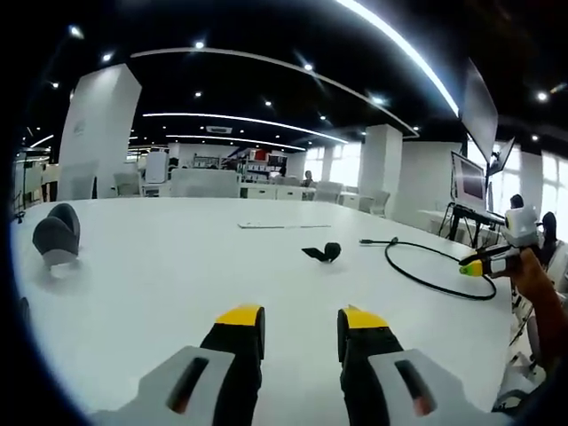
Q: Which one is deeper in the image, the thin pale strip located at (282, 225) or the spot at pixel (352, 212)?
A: I'd go with the spot at pixel (352, 212).
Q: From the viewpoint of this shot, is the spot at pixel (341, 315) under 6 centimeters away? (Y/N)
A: N.
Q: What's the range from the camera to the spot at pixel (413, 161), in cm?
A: Its depth is about 431.0 centimeters.
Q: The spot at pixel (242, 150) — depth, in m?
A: 5.728 meters or so.
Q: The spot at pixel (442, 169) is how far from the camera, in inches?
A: Looks like 138.9 inches.
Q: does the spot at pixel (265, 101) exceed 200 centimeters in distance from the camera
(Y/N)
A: Y.
